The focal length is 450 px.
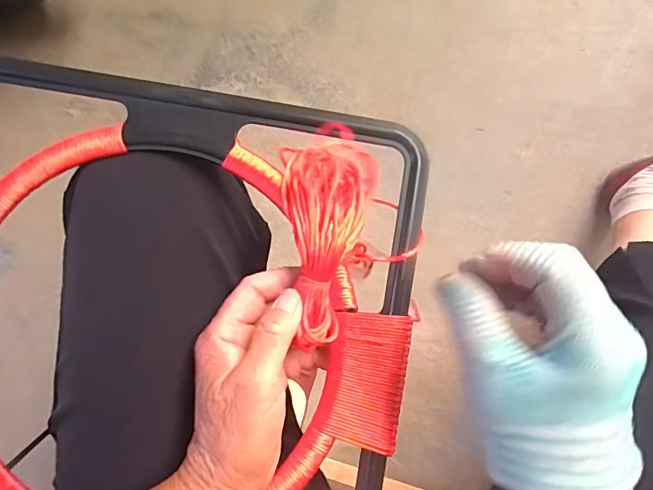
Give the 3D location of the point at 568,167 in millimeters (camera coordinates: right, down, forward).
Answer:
(433, -138, 807)

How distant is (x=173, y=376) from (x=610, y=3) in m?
1.067

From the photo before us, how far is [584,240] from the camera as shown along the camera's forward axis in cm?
77.9

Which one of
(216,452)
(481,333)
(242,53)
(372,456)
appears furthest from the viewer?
(242,53)

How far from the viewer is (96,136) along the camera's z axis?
0.297 m

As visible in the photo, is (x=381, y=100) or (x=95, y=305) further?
(x=381, y=100)

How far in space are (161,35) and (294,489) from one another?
0.890 m

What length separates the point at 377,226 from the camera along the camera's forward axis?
0.754 meters

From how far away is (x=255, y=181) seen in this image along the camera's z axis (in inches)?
11.55

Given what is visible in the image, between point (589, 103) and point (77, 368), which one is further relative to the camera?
point (589, 103)

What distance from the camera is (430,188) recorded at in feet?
2.712

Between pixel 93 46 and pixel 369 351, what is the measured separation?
3.004ft

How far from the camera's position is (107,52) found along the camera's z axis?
90.2 centimetres

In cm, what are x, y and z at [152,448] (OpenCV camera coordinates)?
(-10.5, 12.4, 27.1)

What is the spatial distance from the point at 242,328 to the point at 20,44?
0.974m

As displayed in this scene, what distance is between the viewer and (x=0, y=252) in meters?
0.801

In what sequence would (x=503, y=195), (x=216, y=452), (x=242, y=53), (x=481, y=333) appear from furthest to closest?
1. (x=242, y=53)
2. (x=503, y=195)
3. (x=216, y=452)
4. (x=481, y=333)

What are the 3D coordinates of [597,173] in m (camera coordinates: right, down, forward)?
(0.481, -0.126, 0.800)

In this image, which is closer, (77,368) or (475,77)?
(77,368)

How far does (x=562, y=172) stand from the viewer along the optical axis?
805mm

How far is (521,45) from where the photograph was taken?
878mm

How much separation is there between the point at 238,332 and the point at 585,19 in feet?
3.206

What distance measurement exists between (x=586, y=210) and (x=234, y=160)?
0.711 metres
